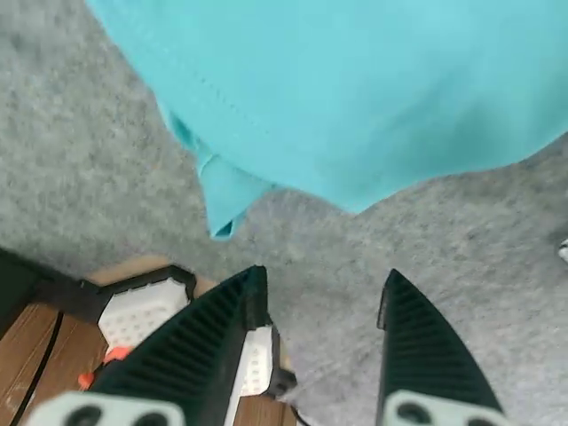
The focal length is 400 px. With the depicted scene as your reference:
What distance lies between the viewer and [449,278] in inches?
7.37

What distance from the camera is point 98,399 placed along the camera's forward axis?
2.89 inches

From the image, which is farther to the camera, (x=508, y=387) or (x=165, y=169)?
(x=508, y=387)

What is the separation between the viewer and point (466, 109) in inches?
5.31

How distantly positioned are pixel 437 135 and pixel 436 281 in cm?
7.9

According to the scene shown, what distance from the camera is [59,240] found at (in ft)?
0.706

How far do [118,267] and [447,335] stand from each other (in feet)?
0.604

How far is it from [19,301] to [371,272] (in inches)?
7.69

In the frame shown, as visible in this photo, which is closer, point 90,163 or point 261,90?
point 261,90

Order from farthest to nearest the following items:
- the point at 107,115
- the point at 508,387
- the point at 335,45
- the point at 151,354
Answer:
the point at 508,387, the point at 107,115, the point at 335,45, the point at 151,354

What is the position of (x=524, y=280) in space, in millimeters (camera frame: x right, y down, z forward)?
(104, 30, 181)

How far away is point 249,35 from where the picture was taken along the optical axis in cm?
13.0

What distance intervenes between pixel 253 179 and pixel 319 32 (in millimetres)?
62

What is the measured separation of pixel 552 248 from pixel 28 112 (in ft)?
0.731

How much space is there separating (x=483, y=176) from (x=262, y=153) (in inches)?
3.31

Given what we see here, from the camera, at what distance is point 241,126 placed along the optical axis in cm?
15.2

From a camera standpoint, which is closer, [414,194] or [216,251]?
[414,194]

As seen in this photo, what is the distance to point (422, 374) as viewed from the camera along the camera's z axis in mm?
85

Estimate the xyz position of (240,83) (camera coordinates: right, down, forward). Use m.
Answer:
(-0.019, -0.046, 0.142)

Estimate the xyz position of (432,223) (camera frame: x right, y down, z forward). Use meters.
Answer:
(0.059, 0.004, 0.168)

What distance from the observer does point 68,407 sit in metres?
0.071

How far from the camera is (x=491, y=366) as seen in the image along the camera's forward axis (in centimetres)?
22.8

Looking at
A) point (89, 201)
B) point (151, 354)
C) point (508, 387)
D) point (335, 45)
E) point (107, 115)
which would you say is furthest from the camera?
point (508, 387)
